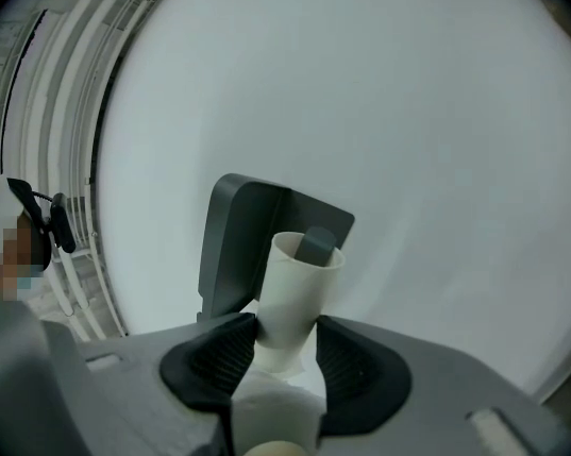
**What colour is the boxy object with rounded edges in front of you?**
It is dark grey.

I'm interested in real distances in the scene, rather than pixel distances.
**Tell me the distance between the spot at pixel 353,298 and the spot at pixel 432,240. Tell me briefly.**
They're about 11.6 cm apart.

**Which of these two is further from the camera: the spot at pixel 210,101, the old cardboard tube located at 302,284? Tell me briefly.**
My answer is the spot at pixel 210,101.

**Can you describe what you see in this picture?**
My gripper's two fingers are around a white tube with a dark rod end showing inside its top, in front of a dark boxy object and a plain pale surface, with pale pipes at the left.

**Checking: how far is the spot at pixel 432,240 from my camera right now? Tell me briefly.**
Roughly 14.0 cm from the viewpoint.

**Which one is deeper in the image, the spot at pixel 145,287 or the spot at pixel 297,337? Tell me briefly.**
Looks like the spot at pixel 145,287.

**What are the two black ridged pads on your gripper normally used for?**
They are used for gripping and holding objects.

